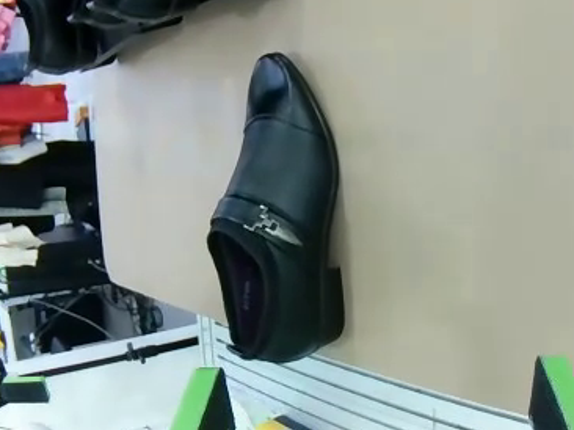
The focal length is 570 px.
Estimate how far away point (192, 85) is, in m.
0.659
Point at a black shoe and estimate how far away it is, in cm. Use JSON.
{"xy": [268, 239], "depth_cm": 45.5}
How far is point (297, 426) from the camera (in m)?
0.807
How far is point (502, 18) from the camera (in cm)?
37.3
